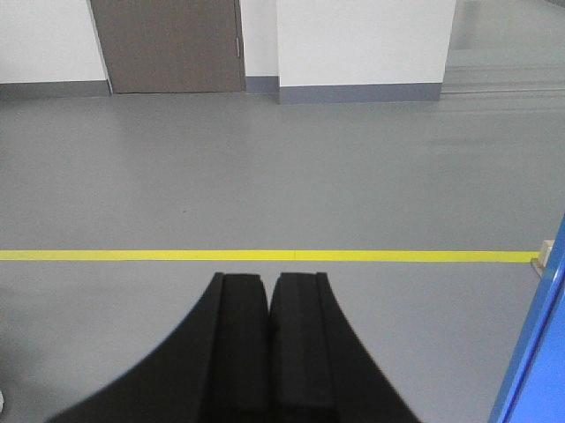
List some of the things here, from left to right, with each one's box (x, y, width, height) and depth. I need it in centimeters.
brown door: [91, 0, 154, 93]; 284.0 cm
blue metal cabinet: [489, 218, 76, 205]; 73.5 cm

